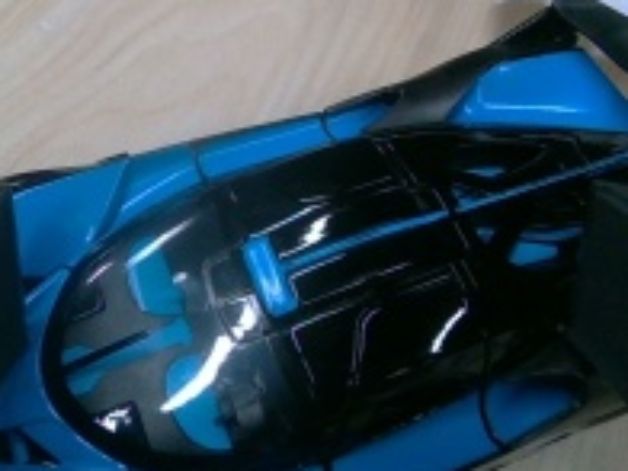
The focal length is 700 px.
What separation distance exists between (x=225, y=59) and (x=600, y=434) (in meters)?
0.106

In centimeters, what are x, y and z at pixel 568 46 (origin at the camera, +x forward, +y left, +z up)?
(11.8, -4.2, 3.1)

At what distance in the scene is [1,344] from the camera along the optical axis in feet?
0.264

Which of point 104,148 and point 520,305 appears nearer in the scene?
point 520,305

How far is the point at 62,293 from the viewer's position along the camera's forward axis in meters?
0.086

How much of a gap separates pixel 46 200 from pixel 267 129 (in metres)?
0.034

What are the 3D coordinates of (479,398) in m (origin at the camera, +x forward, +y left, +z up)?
(0.090, -0.020, -0.020)

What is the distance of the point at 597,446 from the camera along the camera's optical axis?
12.9 cm

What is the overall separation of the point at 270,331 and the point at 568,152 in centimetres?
5.3

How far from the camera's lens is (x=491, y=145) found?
0.102 meters

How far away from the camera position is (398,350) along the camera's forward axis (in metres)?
0.085

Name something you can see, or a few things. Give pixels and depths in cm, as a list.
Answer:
- blue toy car (305, 289): 8.4 cm

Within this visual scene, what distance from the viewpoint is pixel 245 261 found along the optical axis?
0.085 meters

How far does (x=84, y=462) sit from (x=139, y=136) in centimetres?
8.0

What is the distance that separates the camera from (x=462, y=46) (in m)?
0.172

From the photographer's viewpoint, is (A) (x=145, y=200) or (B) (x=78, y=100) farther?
(B) (x=78, y=100)

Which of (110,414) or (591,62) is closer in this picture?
(110,414)

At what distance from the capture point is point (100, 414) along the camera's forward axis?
0.266 feet
